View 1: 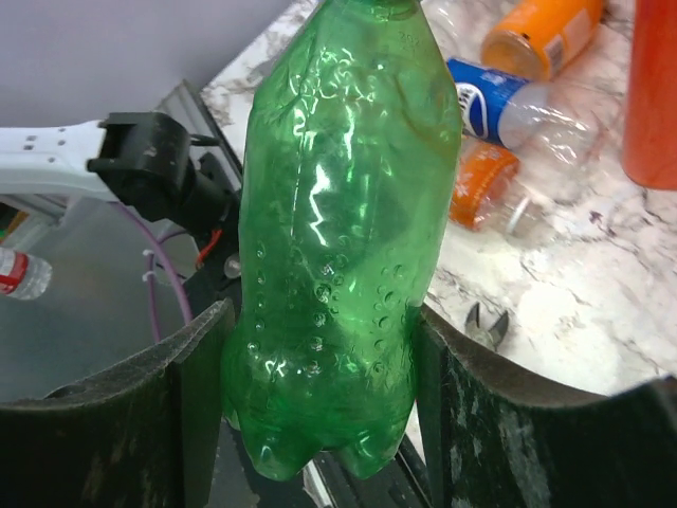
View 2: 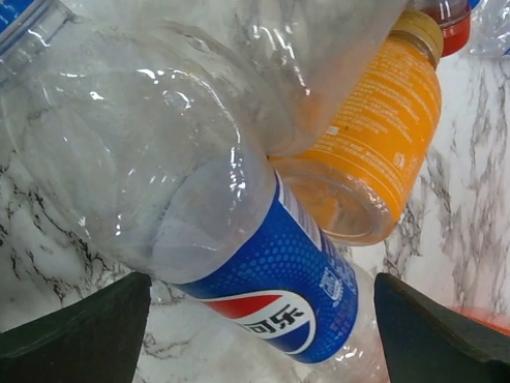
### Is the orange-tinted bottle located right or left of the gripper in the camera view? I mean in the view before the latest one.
Right

